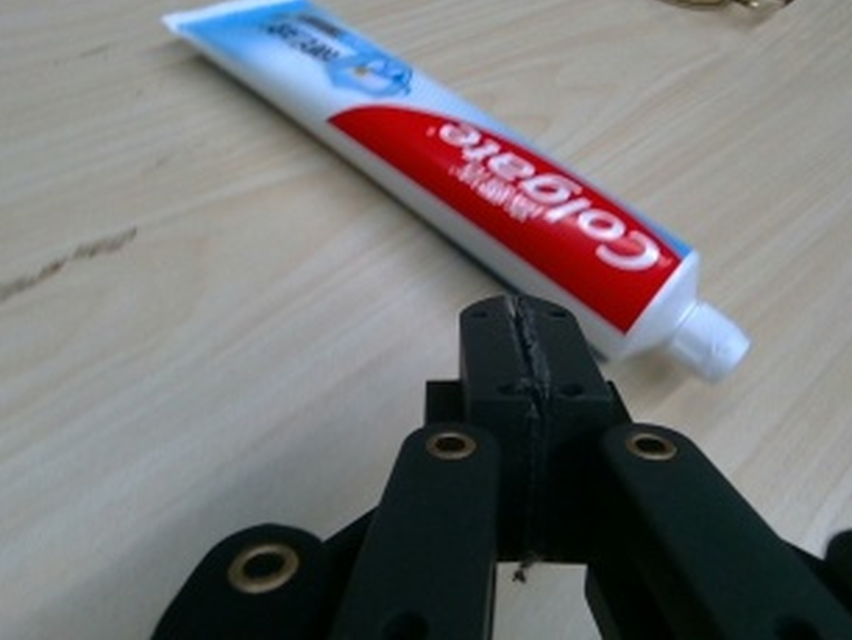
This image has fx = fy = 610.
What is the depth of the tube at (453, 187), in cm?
18.3
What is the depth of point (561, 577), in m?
0.142
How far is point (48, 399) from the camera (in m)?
0.144
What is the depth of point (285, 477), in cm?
14.6
